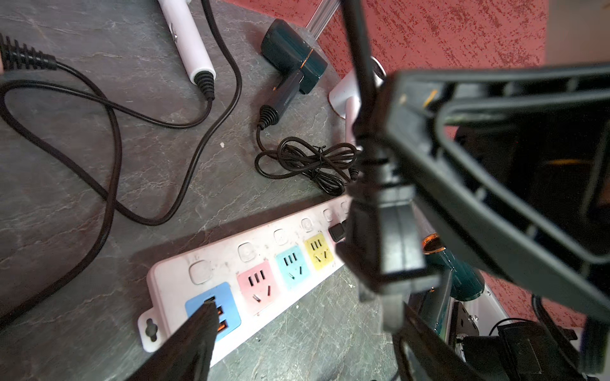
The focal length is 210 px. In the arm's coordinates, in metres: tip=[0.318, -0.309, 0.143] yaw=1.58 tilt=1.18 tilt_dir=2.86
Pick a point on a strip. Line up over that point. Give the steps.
Strip: pixel (168, 283)
Going straight down, the gripper lands at: (302, 310)
Offset right in the picture ≈ -0.047 m
Offset up in the picture ≈ 0.023 m
Picture right, in the arm's axes = (cos(yaw), sin(yaw)) = (cos(1.58), sin(1.58)) = (-0.009, 1.000)
Picture up, in the arm's axes = (-sin(yaw), cos(yaw)) = (-1.000, -0.009)
Move = offset right * picture right + offset up * picture up = -0.047 * (-0.009, 1.000) + 0.023 * (-1.000, -0.009) = (-0.023, -0.047) m
Target = tip + move = (0.318, -0.309) + (-0.023, -0.047) = (0.295, -0.356) m
Length of the move = sqrt((-0.023)^2 + (-0.047)^2) = 0.052 m
Lined up before the move (within 0.02 m)? 0.052 >= 0.02, so no
